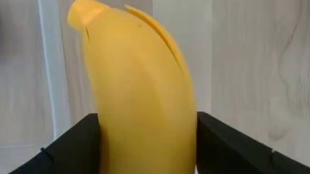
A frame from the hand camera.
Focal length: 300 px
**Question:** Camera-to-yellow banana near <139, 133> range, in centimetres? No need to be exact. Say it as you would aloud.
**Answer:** Nine centimetres

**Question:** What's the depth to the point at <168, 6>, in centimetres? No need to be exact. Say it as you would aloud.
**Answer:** Twenty-four centimetres

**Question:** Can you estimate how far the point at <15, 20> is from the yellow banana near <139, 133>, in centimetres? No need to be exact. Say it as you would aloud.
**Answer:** Twenty centimetres

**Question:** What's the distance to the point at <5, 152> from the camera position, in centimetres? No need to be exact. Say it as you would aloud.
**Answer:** Twenty-six centimetres

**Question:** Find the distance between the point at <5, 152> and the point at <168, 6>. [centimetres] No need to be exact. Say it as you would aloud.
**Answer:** Nineteen centimetres

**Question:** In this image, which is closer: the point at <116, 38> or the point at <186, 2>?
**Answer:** The point at <116, 38>

